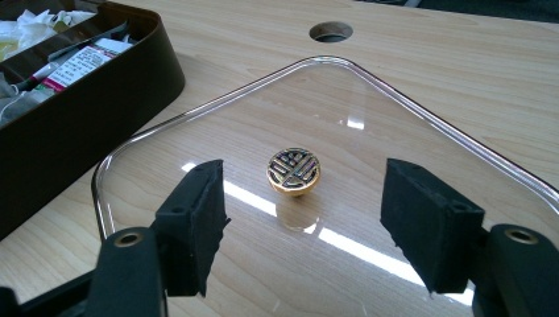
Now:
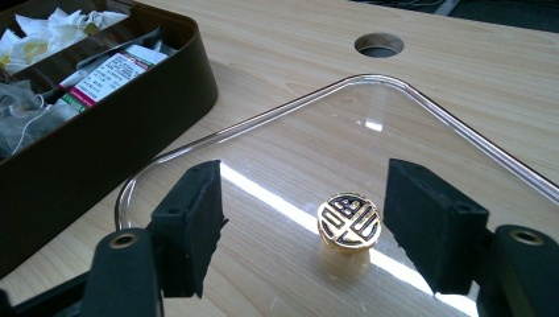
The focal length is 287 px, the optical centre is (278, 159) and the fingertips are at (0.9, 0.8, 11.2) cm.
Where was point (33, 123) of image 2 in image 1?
[9, 108]
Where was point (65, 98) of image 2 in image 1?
[38, 88]
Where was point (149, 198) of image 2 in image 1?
[123, 173]
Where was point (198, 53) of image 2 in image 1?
[163, 42]
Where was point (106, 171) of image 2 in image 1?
[81, 150]
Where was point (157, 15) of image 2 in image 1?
[123, 11]
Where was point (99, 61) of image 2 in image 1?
[70, 53]
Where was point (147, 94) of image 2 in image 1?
[115, 79]
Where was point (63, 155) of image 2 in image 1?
[40, 134]
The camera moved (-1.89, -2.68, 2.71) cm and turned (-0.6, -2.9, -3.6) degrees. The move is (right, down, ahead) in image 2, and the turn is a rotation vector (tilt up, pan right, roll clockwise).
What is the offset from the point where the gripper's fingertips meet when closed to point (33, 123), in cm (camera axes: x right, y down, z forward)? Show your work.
Match in image 1: (9, 108)
Lens distortion: small
Without the rotation = (9, 108) rotated by (0.6, 2.9, 3.6) degrees = (38, 92)
Shift in y = 92 - 123 = -31 px
Pixels from centre = 92 - 159 = -67 px
Depth = (focal length * move down - pixels from centre * move ahead) / shift = (287 * (-2.68) - (-67) * 2.71) / (-31) = (-769.16 - (-181.57)) / (-31) = -587.59 / (-31) = 19.0 cm
Right of the camera ~ -16.4 cm
Down from the camera ~ -2.4 cm
Offset = (right, down, depth) - fingertips = (-16.4, -2.4, 19.0) - (0.9, 0.8, 11.2) = (-17.3, -3.2, 7.8) cm
Would the fingertips close on that exact spot? no
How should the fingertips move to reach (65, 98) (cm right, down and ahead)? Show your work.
Match in image 1: (38, 88)
Lens distortion: small
Without the rotation = (38, 88) rotated by (0.6, 2.9, 3.6) degrees = (66, 74)
Shift in y = 74 - 98 = -24 px
Pixels from centre = 74 - 159 = -85 px
Depth = (focal length * move down - pixels from centre * move ahead) / shift = (287 * (-2.68) - (-85) * 2.71) / (-24) = (-769.16 - (-230.35)) / (-24) = -538.81 / (-24) = 22.5 cm
Right of the camera ~ -16.9 cm
Down from the camera ~ -4.8 cm
Offset = (right, down, depth) - fingertips = (-16.9, -4.8, 22.5) - (0.9, 0.8, 11.2) = (-17.8, -5.6, 11.3) cm
Would the fingertips close on that exact spot? no
